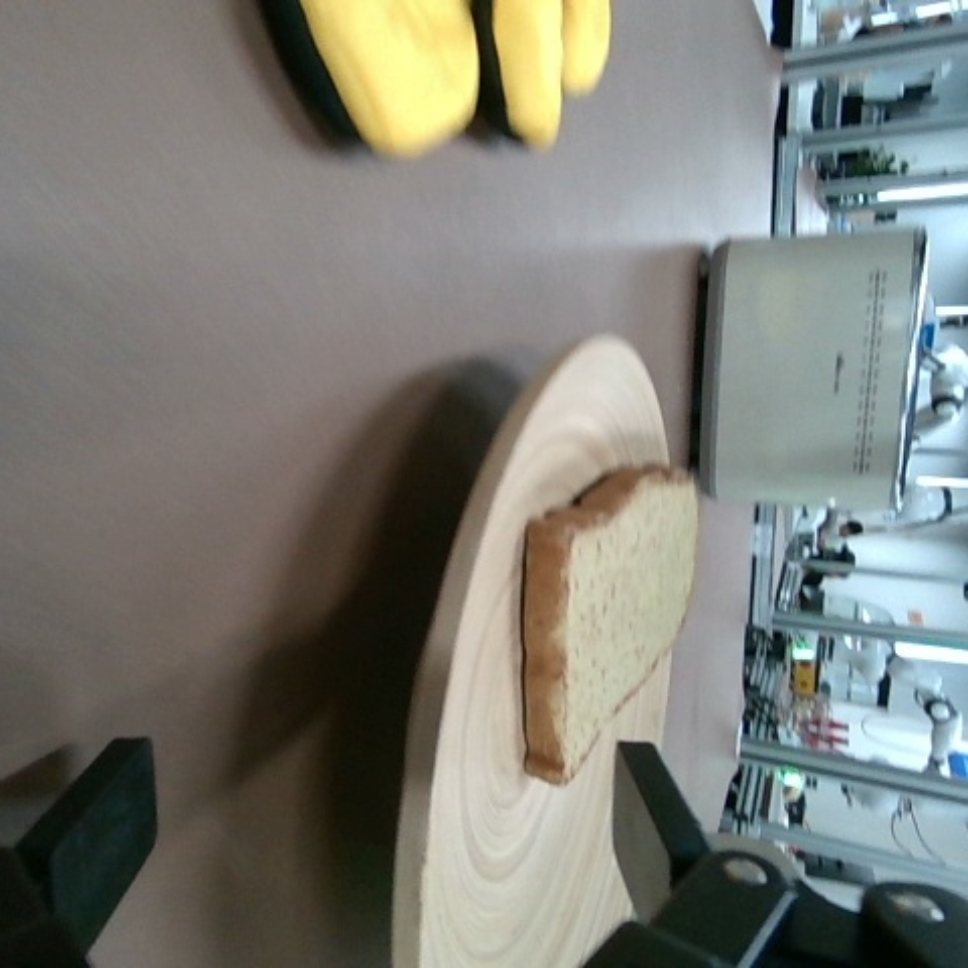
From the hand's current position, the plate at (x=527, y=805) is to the right.
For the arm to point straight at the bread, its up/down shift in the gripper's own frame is 4 mm up.
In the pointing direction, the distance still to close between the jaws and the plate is 114 mm.
